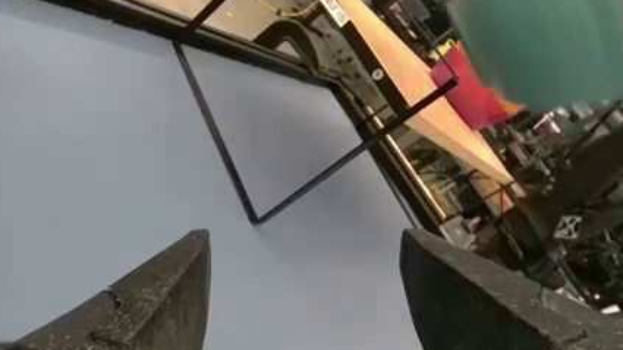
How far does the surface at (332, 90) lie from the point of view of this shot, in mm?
840
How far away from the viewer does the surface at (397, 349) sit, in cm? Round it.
48
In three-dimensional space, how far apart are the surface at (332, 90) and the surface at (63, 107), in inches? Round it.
23
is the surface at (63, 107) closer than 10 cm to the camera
no
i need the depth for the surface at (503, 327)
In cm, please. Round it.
7
